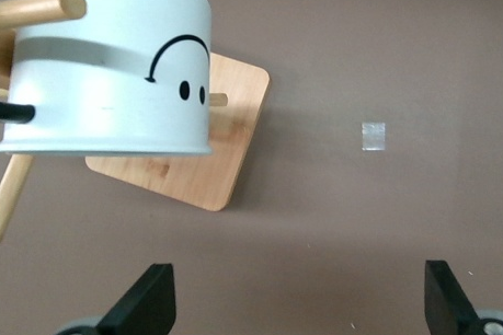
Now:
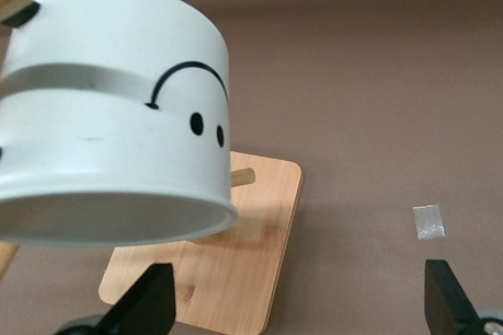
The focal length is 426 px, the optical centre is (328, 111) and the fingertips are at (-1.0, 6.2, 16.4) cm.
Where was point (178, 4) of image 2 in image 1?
out of view
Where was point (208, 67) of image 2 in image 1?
[195, 37]
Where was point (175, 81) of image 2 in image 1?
[168, 55]
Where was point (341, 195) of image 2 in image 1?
[302, 102]
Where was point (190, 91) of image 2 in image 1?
[180, 62]
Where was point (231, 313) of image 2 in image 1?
[200, 190]
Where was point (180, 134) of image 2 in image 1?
[171, 101]
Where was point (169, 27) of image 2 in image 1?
[163, 5]
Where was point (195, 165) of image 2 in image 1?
[182, 125]
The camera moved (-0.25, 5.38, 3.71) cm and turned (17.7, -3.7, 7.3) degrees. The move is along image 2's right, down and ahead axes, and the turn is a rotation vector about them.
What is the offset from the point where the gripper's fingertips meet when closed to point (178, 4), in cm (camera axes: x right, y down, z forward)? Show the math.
Match in image 1: out of view, so can't triangulate
Estimated depth ~ 17.1 cm
Right of the camera = (x - centre x) * depth / focal length = (178 - 328) * 17.1 / 426 = -6.0 cm
Down from the camera = (y - centre y) * depth / focal length = (4 - 111) * 17.1 / 426 = -4.3 cm
From the fingertips = (right, down, depth) - fingertips = (-6.0, -4.3, 17.1) - (-1.0, 6.2, 16.4) = (-5.0, -10.5, 0.7) cm
Would closing now pinch that exact spot? no
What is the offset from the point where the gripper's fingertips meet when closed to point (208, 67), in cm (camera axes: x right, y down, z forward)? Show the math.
Match in image 1: (195, 37)
Lens distortion: small
With the camera's turn undone = (195, 37) rotated by (-17.7, 3.7, -7.3) degrees = (225, 185)
Disparity in y = 185 - 67 = 118 px
Pixels from centre = 185 - 111 = 74 px
Depth = (focal length * move down - pixels from centre * move ahead) / disparity = (426 * 5.38 - 74 * 3.71) / 118 = (2291.88 - 274.54) / 118 = 2017.34 / 118 = 17.1 cm
Right of the camera = (x - centre x) * depth / focal length = (208 - 328) * 17.1 / 426 = -4.8 cm
Down from the camera = (y - centre y) * depth / focal length = (67 - 111) * 17.1 / 426 = -1.8 cm
From the fingertips = (right, down, depth) - fingertips = (-4.8, -1.8, 17.1) - (-1.0, 6.2, 16.4) = (-3.8, -8.0, 0.7) cm
Would closing now pinch that exact spot? no
